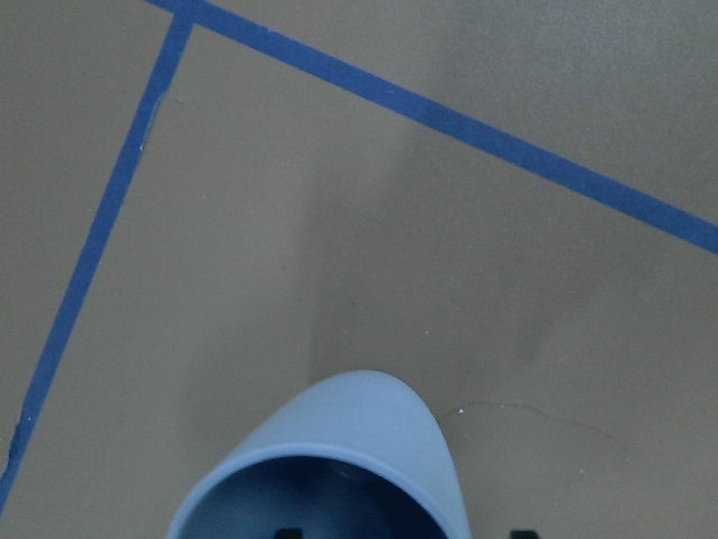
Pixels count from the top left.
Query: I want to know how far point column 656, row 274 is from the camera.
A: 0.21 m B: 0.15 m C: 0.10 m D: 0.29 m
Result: A
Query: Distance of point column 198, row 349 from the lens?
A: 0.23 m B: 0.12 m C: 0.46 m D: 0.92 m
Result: A
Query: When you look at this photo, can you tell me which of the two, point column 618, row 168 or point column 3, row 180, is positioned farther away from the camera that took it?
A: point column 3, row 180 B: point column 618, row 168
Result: A
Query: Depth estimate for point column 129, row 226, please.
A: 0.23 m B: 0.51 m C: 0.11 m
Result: A
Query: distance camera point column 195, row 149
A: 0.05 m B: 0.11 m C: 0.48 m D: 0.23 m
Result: D
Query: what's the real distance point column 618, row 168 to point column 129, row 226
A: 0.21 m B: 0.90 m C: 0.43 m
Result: A
